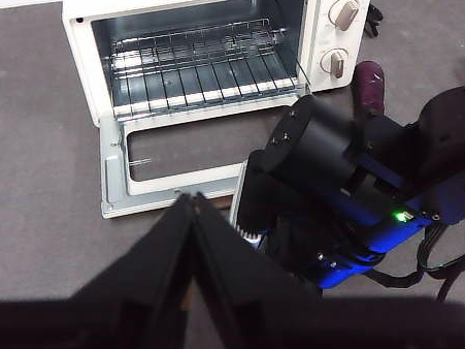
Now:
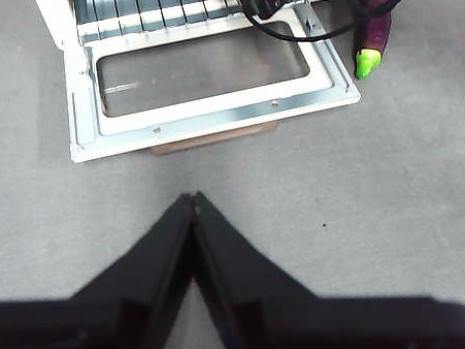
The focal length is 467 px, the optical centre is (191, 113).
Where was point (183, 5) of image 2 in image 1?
[203, 92]
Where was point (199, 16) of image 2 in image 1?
[216, 100]
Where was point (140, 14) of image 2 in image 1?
[167, 99]
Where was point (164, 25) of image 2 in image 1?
[187, 107]
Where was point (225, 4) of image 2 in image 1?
[239, 92]
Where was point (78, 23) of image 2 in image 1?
[114, 105]
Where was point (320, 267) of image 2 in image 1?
hidden
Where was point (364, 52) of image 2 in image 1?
hidden
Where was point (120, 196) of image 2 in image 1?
hidden
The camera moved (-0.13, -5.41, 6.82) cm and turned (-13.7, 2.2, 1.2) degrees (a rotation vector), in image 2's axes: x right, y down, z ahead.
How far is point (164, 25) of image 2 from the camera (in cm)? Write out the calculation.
Same point in image 1: (187, 107)
Lens distortion: small
With the camera's turn undone = (187, 107) rotated by (13.7, -2.2, -1.2) degrees = (167, -7)
Disparity in y = -7 − 25 = -32 px
Pixels from centre = -7 − 113 = -120 px
Depth = (focal length × move down − pixels from centre × move ahead) ÷ disparity = (467 × (-5.41) − (-120) × 6.82) ÷ (-32) = (-2526.47 − (-818.4)) ÷ (-32) = -1708.07 ÷ (-32) = 53.4 cm
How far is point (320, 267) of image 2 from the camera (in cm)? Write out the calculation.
Same point in image 1: hidden, so can't triangulate
Estimated depth ≈ 42.8 cm
